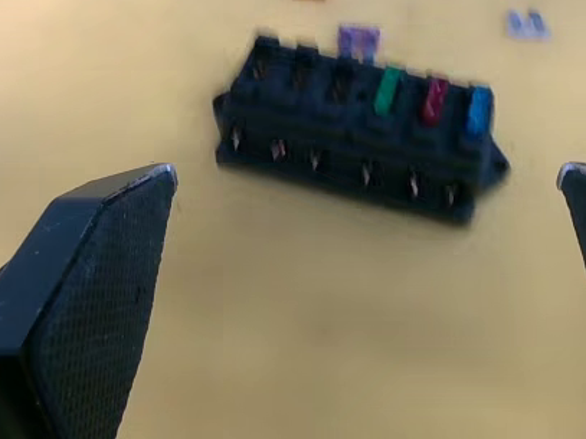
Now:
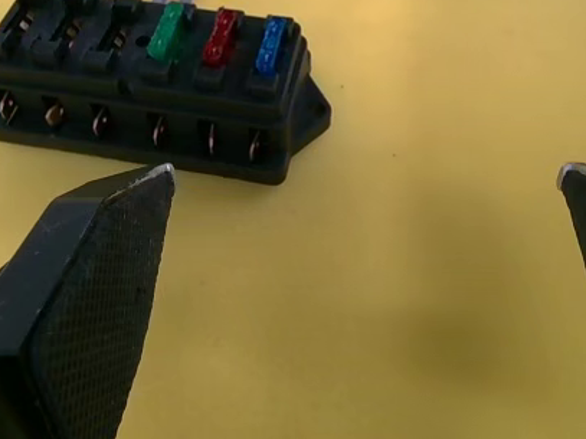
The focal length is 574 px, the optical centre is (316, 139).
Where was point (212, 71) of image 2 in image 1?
[427, 129]
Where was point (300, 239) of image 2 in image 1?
[489, 279]
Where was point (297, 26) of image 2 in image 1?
[492, 95]
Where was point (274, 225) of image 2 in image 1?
[464, 264]
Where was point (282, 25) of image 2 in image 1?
[485, 95]
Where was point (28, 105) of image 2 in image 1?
[254, 142]
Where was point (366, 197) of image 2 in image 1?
[544, 247]
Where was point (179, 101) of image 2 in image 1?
[394, 152]
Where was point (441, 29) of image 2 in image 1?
out of view
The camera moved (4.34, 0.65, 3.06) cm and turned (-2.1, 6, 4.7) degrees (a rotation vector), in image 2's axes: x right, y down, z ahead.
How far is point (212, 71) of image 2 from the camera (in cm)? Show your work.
Match in image 1: (427, 129)
Lens distortion: small
With the camera's turn undone = (427, 129) rotated by (2.1, -6, -4.7) degrees = (364, 102)
Shift in x = 364 - 212 = 152 px
Pixels from centre = 364 - 316 = 48 px
Depth = (focal length * move right - pixels from centre * move ahead) / shift = (574 * 4.34 - 48 * 3.06) / 152 = (2491.16 - 146.88) / 152 = 2344.28 / 152 = 15.4 cm
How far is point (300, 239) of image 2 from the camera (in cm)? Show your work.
Match in image 1: (489, 279)
Lens distortion: small
With the camera's turn undone = (489, 279) rotated by (2.1, -6, -4.7) degrees = (434, 242)
Shift in x = 434 - 300 = 134 px
Pixels from centre = 434 - 316 = 118 px
Depth = (focal length * move right - pixels from centre * move ahead) / shift = (574 * 4.34 - 118 * 3.06) / 134 = (2491.16 - 361.08) / 134 = 2130.08 / 134 = 15.9 cm
